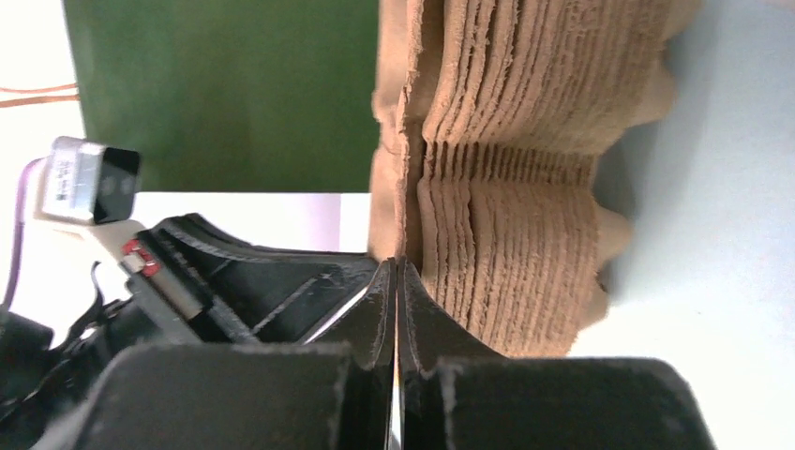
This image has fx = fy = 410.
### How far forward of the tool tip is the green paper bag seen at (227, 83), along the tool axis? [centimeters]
about 17.1 centimetres

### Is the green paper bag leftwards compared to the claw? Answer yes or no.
yes

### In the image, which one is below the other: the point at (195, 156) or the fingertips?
the fingertips

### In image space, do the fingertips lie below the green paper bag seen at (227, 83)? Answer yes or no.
yes

